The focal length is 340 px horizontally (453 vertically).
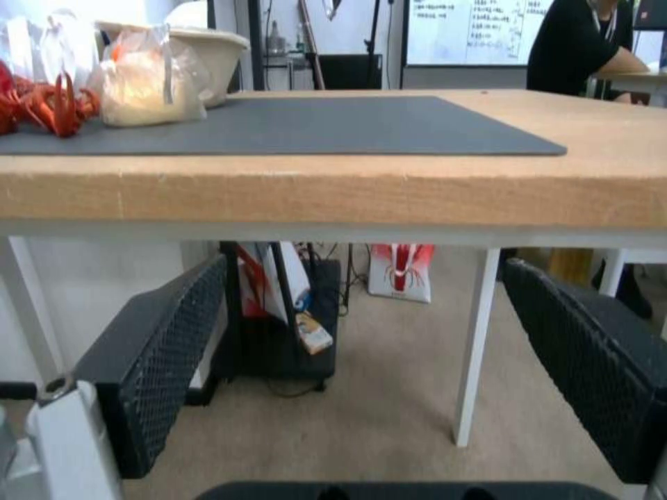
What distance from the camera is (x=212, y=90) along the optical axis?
0.399 meters

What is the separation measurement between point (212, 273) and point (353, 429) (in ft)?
3.228

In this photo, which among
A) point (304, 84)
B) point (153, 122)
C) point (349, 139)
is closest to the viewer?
point (349, 139)

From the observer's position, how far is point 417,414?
1038 mm

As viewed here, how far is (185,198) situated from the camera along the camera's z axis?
174 millimetres

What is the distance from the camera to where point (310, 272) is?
5.075 feet

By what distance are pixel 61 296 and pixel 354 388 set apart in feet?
2.987

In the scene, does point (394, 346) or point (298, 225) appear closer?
point (298, 225)

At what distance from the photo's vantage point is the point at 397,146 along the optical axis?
0.206 meters

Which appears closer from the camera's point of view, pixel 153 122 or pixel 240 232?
pixel 240 232

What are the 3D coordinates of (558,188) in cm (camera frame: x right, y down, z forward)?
(10.6, -2.2, 15.8)

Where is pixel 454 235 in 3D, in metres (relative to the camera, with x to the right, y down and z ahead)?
(0.063, -0.006, 0.177)

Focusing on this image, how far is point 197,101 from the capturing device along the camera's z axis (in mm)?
309

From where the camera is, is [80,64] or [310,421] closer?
[80,64]

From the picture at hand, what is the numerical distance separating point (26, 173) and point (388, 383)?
1.092 m

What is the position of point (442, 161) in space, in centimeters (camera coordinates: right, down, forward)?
(5.8, -3.5, 18.1)

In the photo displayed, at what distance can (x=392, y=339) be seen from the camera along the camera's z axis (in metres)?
1.333

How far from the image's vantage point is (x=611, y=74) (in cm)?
124.9

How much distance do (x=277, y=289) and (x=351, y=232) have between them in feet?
3.217

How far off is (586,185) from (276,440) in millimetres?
964

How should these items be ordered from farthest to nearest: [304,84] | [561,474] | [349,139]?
[304,84]
[561,474]
[349,139]

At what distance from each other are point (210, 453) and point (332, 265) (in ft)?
2.805

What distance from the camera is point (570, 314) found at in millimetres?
87
